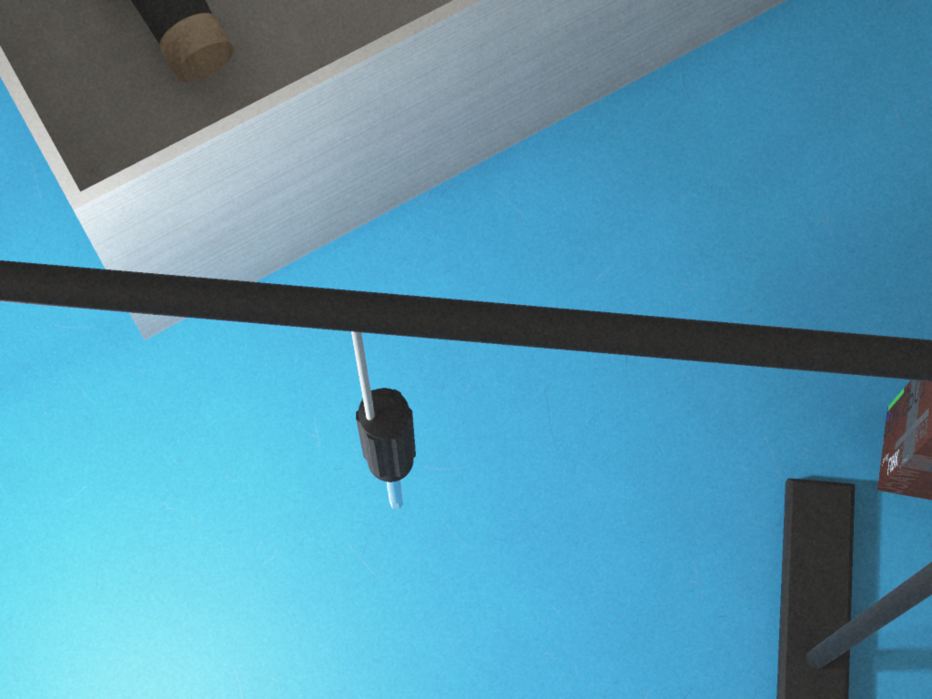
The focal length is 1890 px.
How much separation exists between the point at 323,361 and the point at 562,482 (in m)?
0.124

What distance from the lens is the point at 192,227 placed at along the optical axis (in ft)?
2.585

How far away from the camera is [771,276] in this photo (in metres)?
0.887

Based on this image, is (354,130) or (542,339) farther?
(354,130)

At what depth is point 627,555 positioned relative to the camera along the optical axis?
84.8cm

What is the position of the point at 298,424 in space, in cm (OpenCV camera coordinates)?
(-7.7, 3.4, 86.5)

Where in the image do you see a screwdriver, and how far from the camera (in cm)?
[388, 440], 48.6 cm

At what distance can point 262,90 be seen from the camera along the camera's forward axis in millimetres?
909

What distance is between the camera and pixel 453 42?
76.0cm

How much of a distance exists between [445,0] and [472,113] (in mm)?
106

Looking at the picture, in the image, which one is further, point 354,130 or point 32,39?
point 32,39

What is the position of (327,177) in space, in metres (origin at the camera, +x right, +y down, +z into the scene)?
(-0.060, -0.074, 0.817)

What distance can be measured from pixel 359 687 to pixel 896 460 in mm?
255

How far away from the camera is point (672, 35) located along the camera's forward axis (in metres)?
0.886

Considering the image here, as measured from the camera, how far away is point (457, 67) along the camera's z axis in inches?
30.92

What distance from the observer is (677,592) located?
84.4 cm

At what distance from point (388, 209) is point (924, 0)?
0.284m
